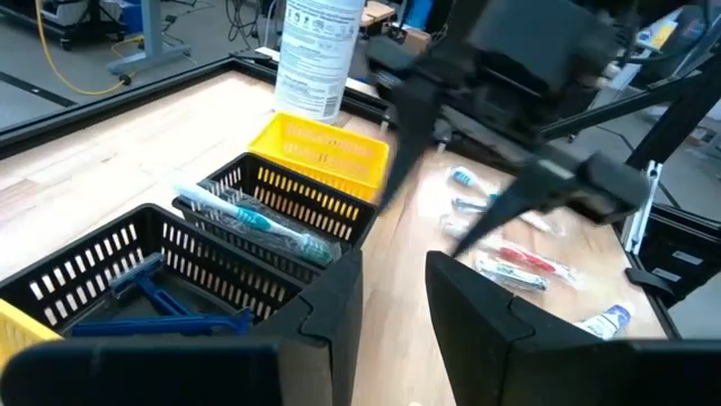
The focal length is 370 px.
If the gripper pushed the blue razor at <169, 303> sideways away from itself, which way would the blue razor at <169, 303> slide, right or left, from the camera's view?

left

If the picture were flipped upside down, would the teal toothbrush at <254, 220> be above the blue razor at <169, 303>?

no

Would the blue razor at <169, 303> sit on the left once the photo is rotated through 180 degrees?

no

